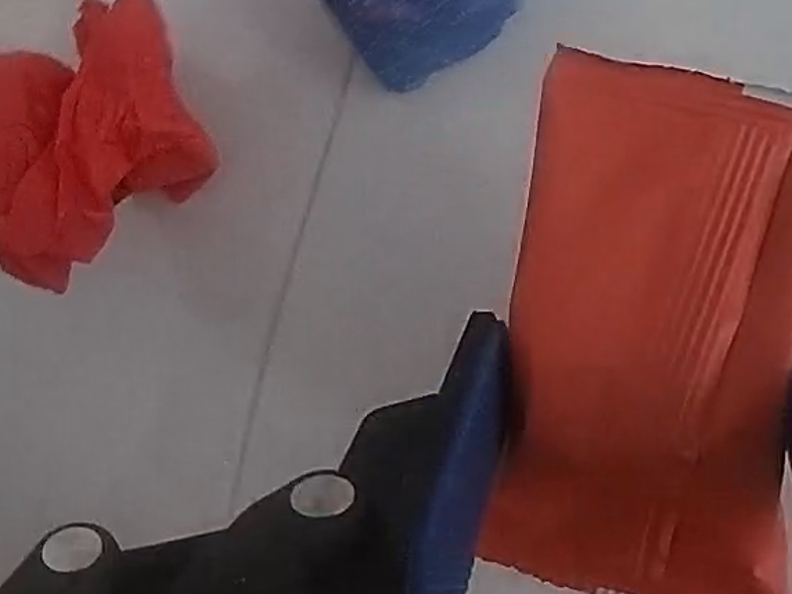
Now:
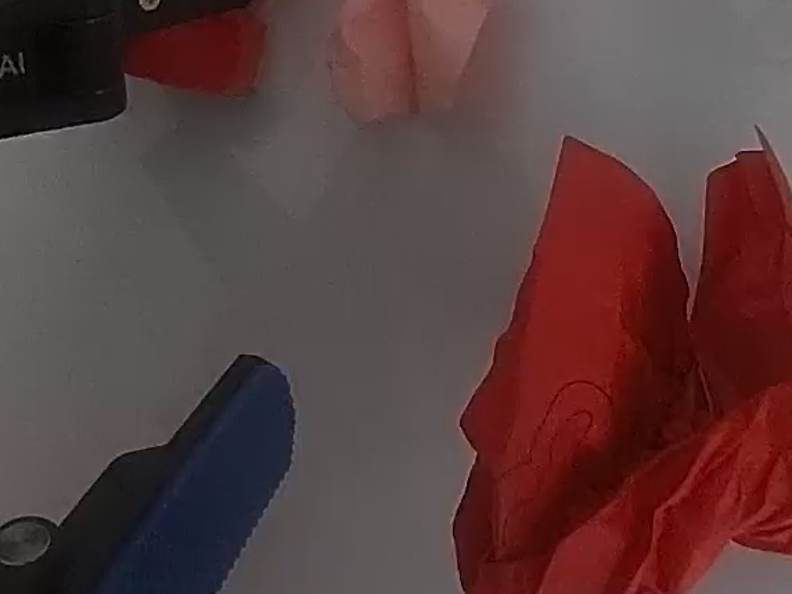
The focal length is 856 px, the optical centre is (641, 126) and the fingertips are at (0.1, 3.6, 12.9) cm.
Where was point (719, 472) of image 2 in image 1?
[76, 114]
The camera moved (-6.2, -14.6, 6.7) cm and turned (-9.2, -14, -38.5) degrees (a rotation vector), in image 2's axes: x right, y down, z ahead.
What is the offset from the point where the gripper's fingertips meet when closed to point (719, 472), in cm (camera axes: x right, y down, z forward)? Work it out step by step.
Match in image 1: (76, 114)
Lens distortion: too large to triangulate
Depth ≈ 11.6 cm
Right of the camera ≈ 1.1 cm
Down from the camera ≈ 5.0 cm
Offset = (right, down, depth) - fingertips = (1.1, 5.0, 11.6) - (0.1, 3.6, 12.9) = (1.0, 1.4, -1.3) cm
Between the fingers? yes
